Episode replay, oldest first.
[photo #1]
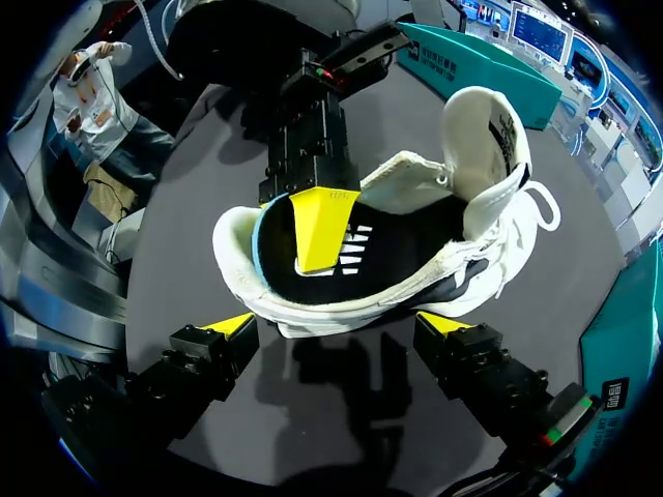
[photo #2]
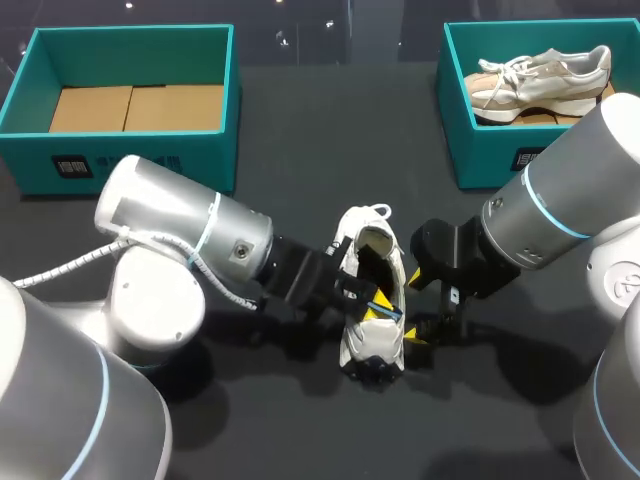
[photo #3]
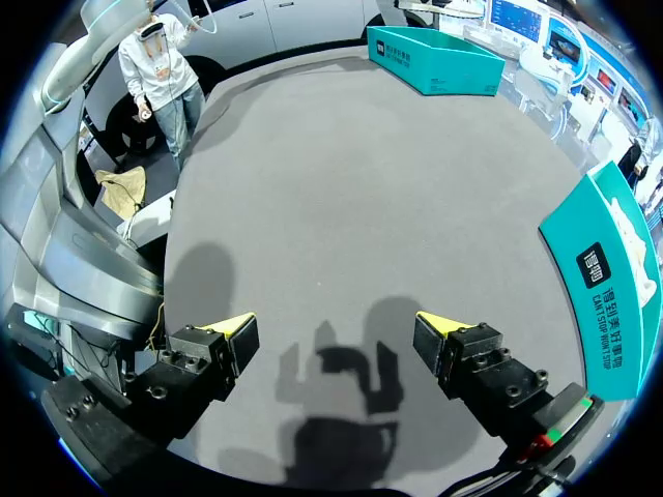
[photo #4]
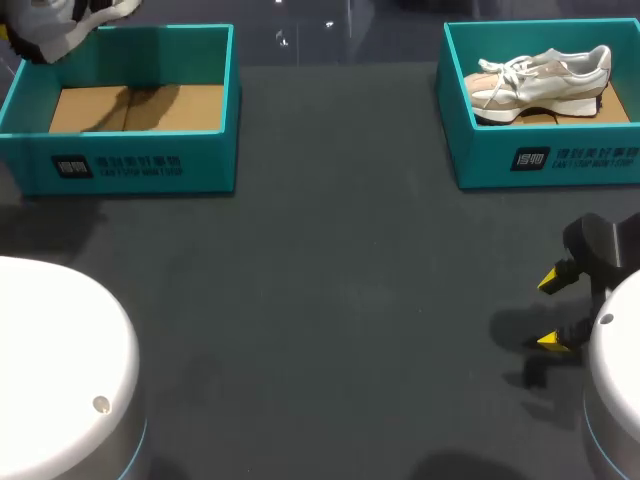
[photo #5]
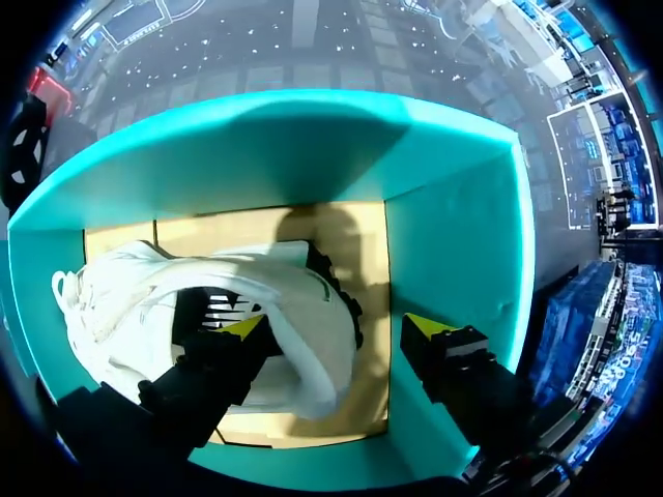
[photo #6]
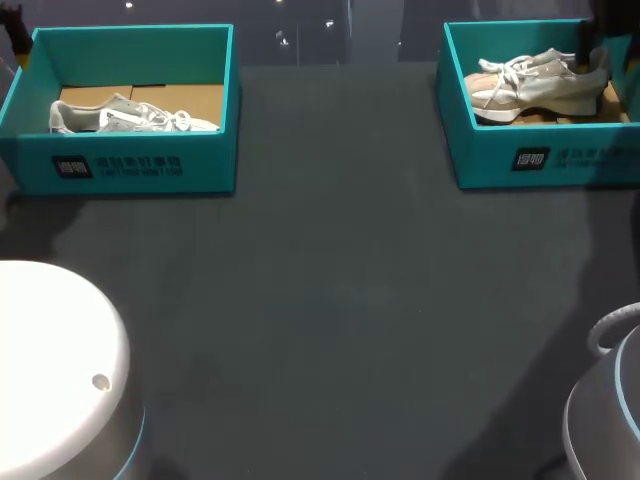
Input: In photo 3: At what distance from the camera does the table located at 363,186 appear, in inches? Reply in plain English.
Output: The photo places the table located at 363,186 at a depth of 12.3 in.
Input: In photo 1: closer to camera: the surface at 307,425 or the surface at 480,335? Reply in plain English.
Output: From the camera's viewpoint, the closer of the surface at 307,425 and the surface at 480,335 is the surface at 480,335.
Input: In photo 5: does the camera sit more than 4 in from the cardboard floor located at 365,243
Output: Yes
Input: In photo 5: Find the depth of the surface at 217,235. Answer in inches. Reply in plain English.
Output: The z-distance from the camera to the surface at 217,235 is 6.4 in.
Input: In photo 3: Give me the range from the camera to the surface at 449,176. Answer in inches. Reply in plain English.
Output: Seen from the camera, the surface at 449,176 lies at a depth of 12.1 in.
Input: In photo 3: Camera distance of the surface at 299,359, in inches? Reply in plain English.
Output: The surface at 299,359 lies at roughly 8.4 in from the camera.
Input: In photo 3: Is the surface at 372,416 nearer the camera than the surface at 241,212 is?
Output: Yes
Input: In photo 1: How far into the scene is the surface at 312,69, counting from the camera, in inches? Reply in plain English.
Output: The surface at 312,69 appears at a camera distance of 3.1 in.
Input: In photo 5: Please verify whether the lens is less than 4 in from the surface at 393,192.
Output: No
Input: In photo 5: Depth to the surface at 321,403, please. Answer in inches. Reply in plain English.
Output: In camera coordinates, the surface at 321,403 has a depth of 2.2 in.
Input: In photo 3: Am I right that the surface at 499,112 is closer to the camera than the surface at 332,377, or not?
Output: No
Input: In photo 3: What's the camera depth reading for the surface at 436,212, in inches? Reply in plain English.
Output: In camera coordinates, the surface at 436,212 has a depth of 11.0 in.
